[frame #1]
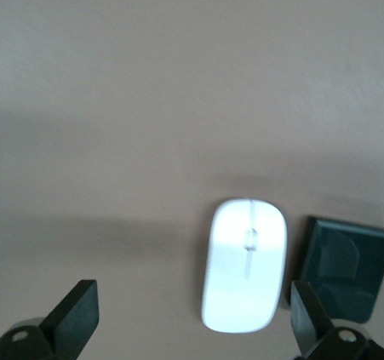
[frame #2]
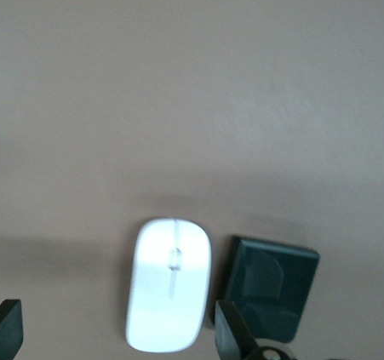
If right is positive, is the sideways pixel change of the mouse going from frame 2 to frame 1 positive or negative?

positive

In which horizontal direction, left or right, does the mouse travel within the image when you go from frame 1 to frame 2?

left

